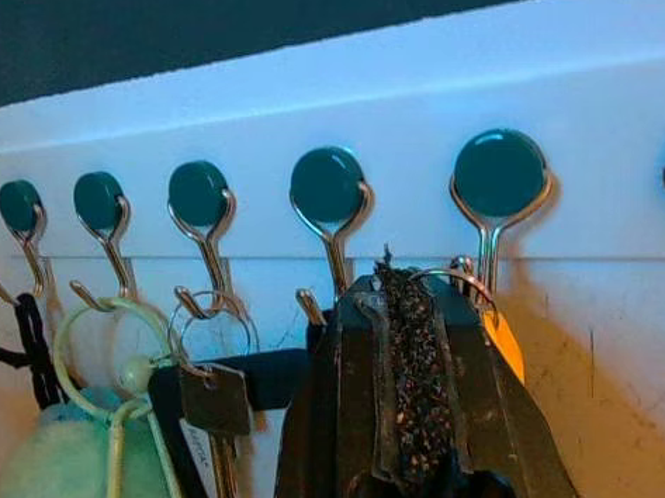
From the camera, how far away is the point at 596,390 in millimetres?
124

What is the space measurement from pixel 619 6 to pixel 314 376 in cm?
8.9

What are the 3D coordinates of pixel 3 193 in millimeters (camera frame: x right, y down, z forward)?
(-116, -20, 197)

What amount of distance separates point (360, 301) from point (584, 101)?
6.1 centimetres

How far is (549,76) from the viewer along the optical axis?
111 millimetres

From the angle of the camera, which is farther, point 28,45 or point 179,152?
point 28,45

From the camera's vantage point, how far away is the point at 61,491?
173mm

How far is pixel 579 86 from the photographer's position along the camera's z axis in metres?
0.109

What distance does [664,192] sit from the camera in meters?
0.106

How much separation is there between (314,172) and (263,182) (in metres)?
0.018

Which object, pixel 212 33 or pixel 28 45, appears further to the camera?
pixel 28 45

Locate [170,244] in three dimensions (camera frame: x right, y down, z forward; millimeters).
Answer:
(-49, -2, 169)

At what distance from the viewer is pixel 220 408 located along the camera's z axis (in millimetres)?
162

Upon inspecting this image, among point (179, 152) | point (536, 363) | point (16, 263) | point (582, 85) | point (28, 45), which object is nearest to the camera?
point (582, 85)

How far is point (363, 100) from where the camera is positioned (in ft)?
0.430

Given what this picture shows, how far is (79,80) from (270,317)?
0.318ft

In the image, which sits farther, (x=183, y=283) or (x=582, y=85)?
(x=183, y=283)

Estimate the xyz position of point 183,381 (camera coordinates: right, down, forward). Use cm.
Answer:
(-4.4, 3.9, 16.7)

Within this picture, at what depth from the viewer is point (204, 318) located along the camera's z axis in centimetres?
15.9

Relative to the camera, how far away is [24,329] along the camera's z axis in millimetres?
203

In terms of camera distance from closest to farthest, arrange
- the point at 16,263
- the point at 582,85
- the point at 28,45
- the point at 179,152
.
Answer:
the point at 582,85, the point at 179,152, the point at 28,45, the point at 16,263

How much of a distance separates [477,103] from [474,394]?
0.068 m

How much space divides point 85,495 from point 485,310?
0.134 meters
